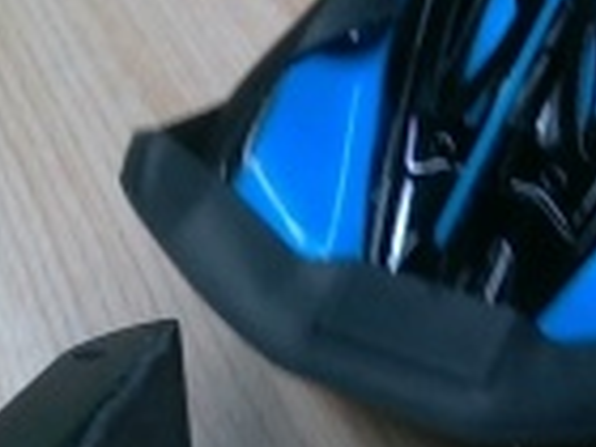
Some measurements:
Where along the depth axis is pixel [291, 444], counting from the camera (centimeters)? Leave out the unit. 11.5
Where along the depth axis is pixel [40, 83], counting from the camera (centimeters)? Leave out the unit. 15.9
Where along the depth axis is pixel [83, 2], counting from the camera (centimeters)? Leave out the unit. 16.9
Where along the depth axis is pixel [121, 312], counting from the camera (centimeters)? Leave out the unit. 13.1
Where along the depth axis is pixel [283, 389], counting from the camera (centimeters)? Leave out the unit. 11.9
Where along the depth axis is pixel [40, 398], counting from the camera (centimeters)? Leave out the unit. 7.8
